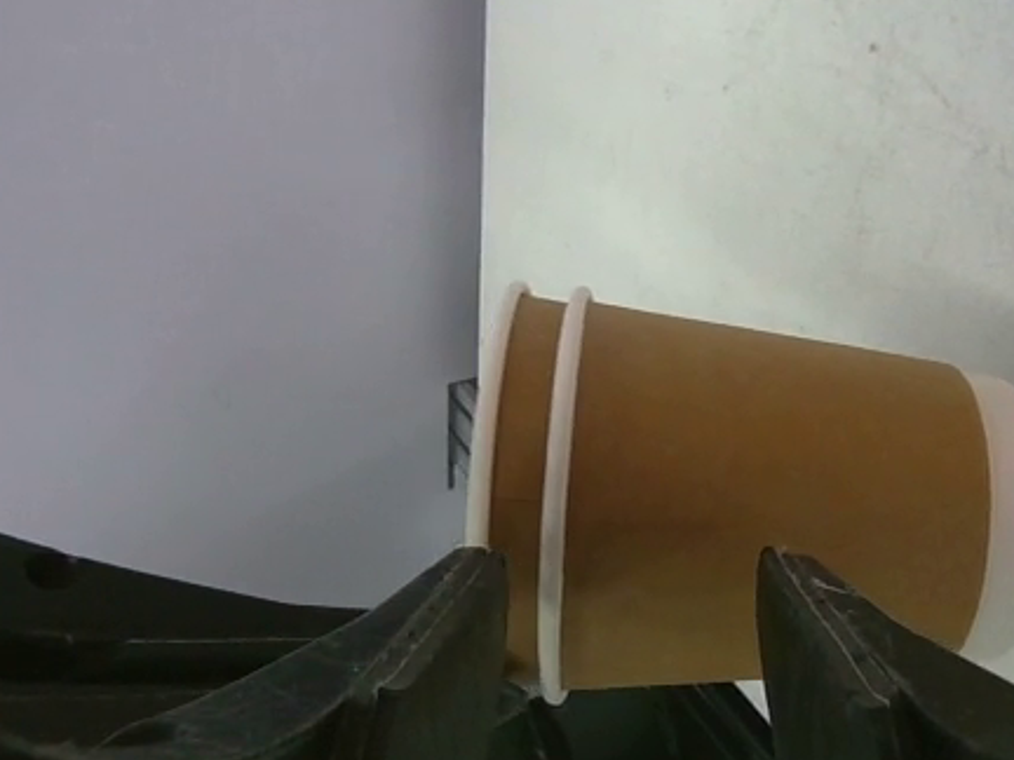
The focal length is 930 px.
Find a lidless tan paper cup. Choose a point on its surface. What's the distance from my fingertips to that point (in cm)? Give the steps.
Where the fingertips would meet: at (617, 531), depth ≈ 14.9 cm
Lidless tan paper cup: at (653, 446), depth ≈ 16.0 cm
Ahead = object depth - fingertip depth = 16.0 - 14.9 = 1.1 cm
Right of the fingertips ≈ 0.6 cm
Down from the fingertips ≈ -1.3 cm
Total distance = √(ahead² + right² + down²) = √(1.1² + 0.6² + (-1.3)²) = 1.8 cm
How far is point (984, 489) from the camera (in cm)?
17.1
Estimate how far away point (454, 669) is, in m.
0.112
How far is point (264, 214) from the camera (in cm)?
53.2
